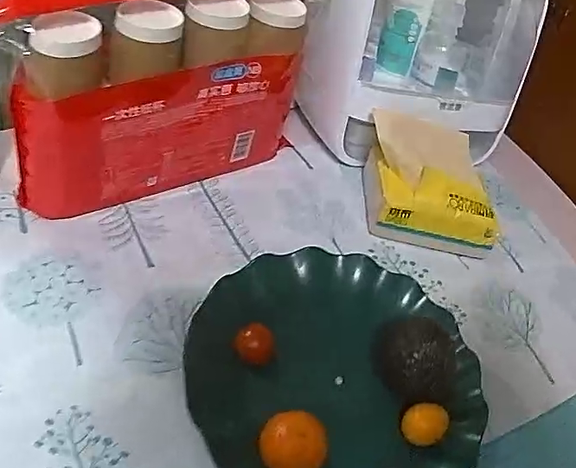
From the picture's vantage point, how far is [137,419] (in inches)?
13.34

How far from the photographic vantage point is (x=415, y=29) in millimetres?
589

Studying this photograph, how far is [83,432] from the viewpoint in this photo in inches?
12.65

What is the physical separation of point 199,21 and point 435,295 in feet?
1.042

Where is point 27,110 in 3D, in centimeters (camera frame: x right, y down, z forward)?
(-18.9, -10.0, 36.1)

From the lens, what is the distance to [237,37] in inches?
17.10

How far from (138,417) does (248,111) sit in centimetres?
29.6

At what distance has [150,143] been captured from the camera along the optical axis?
17.66 inches

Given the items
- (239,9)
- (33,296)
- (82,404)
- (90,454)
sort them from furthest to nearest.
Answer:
1. (239,9)
2. (33,296)
3. (82,404)
4. (90,454)

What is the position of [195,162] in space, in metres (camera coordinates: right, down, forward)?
(-0.087, -0.070, 0.507)

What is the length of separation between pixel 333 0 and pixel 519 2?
22.2cm

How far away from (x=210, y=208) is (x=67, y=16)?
230mm

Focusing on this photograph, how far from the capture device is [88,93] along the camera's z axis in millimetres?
369

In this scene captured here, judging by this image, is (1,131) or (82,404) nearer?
(82,404)

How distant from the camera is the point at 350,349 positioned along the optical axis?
41.7 centimetres

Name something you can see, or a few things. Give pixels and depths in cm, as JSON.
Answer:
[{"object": "dark green scalloped bowl", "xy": [388, 294], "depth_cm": 45.2}, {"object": "white storage box", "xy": [423, 26], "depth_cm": 58.1}, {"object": "avocado", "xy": [416, 352], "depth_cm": 37.0}, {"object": "yellow tissue pack", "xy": [432, 195], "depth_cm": 50.9}, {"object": "tomato", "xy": [254, 343], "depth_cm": 37.8}]

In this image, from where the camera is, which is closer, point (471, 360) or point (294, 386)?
point (294, 386)

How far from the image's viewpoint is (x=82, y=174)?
1.404ft
